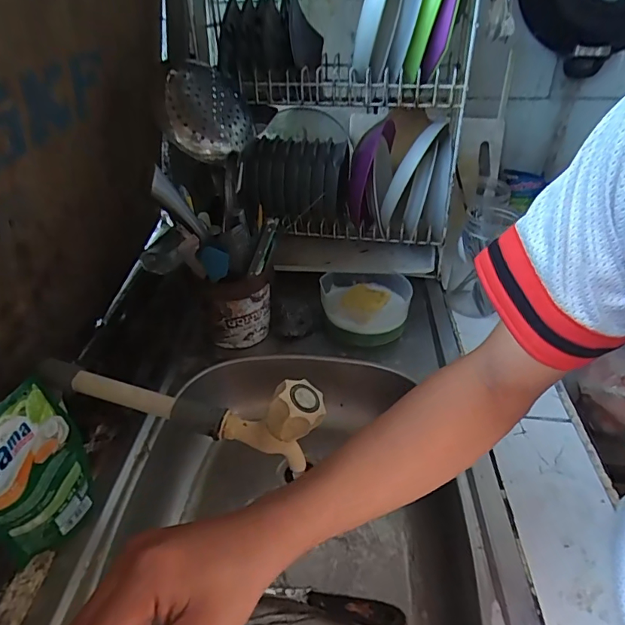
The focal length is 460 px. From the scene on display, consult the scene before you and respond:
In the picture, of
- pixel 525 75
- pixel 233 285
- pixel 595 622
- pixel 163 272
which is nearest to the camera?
pixel 595 622

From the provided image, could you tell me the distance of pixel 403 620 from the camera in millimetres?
504

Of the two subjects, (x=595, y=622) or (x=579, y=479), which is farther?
(x=579, y=479)

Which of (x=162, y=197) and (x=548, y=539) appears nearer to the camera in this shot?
(x=548, y=539)

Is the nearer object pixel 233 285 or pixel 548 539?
pixel 548 539

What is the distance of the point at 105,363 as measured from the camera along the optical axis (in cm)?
66.9

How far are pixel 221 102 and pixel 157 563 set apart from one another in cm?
61.5

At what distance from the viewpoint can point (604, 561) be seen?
0.465 meters

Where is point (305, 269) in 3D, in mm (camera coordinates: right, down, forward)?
(-14, -84, 898)

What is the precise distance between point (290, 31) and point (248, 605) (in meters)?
0.724

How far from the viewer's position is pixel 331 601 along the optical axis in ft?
1.711

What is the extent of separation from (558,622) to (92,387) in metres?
0.495

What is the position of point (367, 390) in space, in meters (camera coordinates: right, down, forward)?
(0.091, 0.129, 0.767)

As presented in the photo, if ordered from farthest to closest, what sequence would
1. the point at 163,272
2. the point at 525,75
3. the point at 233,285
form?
the point at 525,75, the point at 163,272, the point at 233,285

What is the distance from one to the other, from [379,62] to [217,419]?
57.7 cm

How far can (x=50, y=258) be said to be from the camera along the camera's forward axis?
53.5cm

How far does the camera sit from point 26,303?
1.693ft

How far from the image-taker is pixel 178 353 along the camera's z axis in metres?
0.714

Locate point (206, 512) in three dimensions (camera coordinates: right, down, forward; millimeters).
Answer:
(-146, 275, 636)

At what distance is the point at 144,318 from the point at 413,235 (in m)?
0.486

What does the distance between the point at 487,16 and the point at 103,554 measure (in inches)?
34.09

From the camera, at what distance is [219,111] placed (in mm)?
659

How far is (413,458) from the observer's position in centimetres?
33.4
